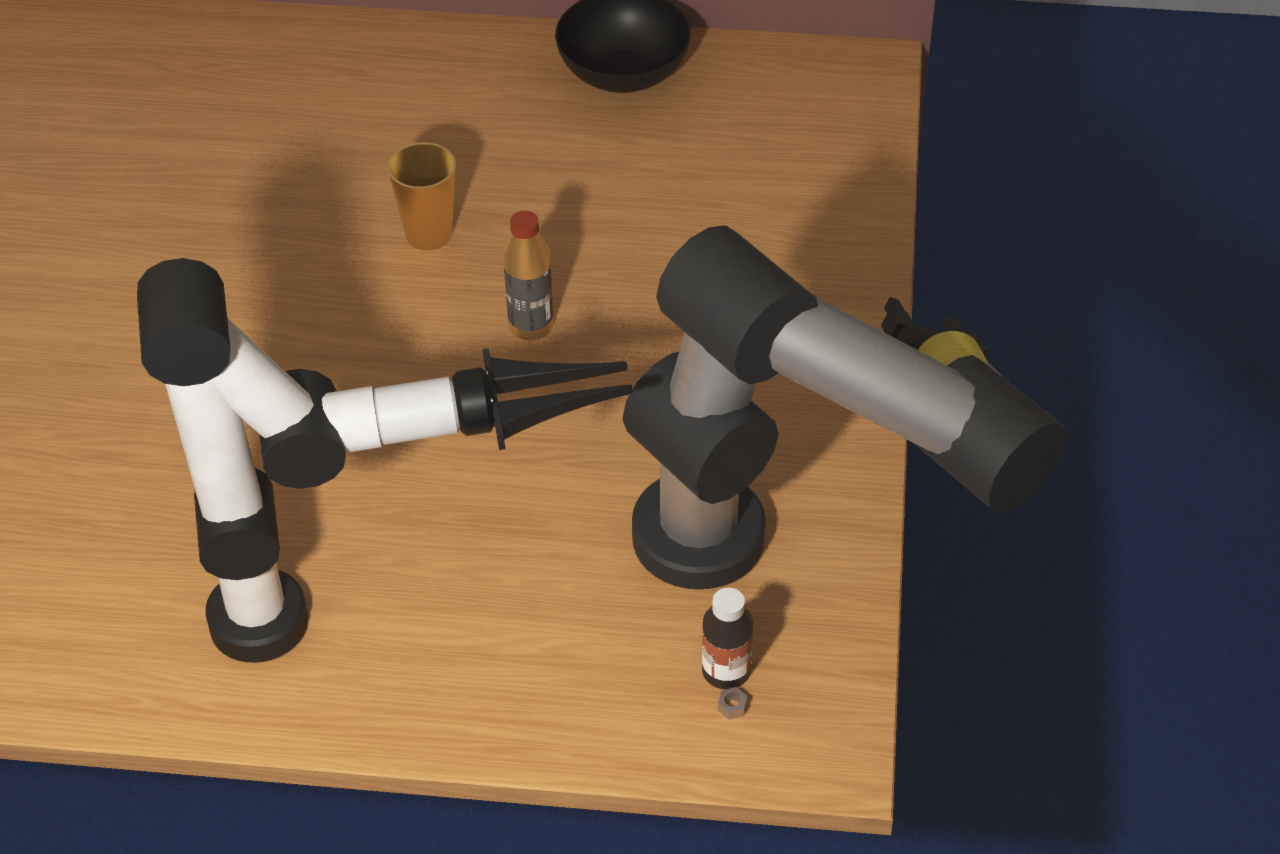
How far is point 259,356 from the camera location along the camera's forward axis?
6.558 ft

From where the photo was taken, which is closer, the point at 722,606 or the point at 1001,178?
the point at 722,606

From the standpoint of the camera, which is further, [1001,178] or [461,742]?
[1001,178]

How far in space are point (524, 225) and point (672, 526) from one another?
1.232ft

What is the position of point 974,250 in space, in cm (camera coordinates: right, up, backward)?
(51.4, 27.1, -353.0)

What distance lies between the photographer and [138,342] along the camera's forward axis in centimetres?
253.6

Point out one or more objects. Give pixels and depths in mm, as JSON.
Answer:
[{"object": "bottle", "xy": [727, 640], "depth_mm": 2164}, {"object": "nut", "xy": [734, 696], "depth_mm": 2208}]

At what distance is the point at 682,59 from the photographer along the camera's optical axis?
2.779 metres

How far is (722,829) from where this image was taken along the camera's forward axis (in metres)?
2.854

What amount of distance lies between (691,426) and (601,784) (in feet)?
1.135

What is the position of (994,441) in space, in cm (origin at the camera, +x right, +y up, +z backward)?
(32.5, -1.3, -210.6)

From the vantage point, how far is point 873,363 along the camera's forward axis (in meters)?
2.109

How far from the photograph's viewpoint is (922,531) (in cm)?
316.5

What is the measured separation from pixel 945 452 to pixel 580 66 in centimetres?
83.9

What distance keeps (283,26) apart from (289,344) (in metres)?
0.557

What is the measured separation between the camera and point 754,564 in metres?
2.316

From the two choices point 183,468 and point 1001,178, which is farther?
point 1001,178

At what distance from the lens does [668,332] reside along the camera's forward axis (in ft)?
8.330
